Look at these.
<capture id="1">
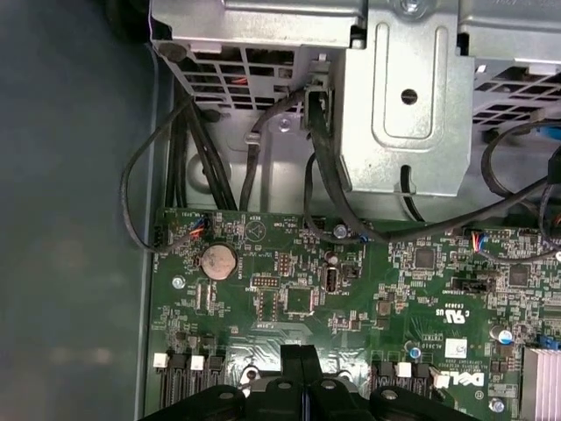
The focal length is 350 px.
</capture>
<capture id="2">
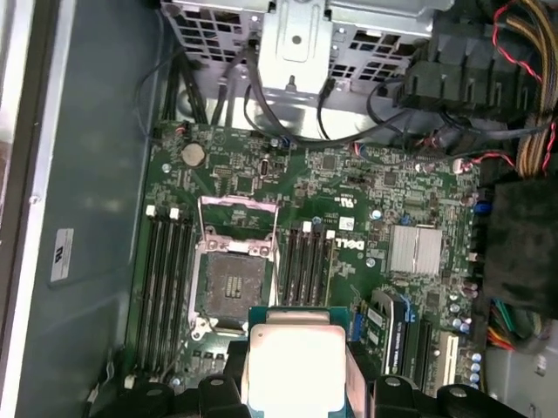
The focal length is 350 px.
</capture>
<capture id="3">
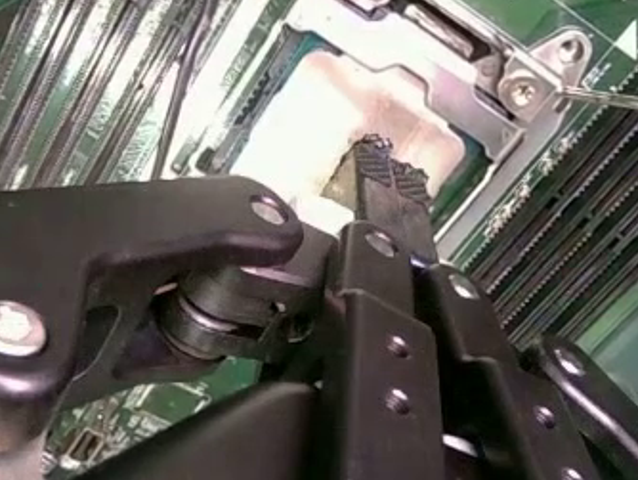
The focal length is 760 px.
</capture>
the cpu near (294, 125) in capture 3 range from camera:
16.7 centimetres.
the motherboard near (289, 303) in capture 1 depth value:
20.8 centimetres.
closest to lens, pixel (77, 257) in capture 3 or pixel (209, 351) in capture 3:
Pixel (77, 257) in capture 3.
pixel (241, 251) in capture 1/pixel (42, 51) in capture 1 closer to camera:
Pixel (42, 51) in capture 1.
